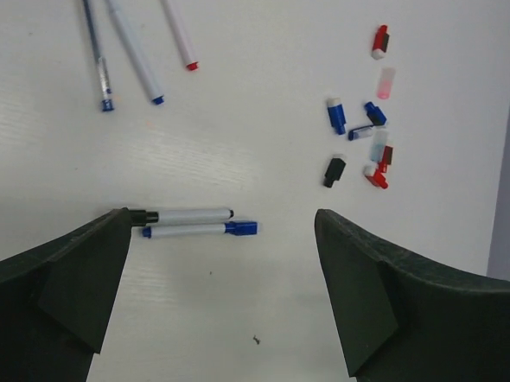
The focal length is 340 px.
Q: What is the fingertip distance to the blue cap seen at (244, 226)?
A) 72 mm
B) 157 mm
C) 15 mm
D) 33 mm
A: B) 157 mm
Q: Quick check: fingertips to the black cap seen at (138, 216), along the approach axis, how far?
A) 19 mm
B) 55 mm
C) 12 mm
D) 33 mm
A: B) 55 mm
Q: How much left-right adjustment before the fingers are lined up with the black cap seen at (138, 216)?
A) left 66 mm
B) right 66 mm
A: A) left 66 mm
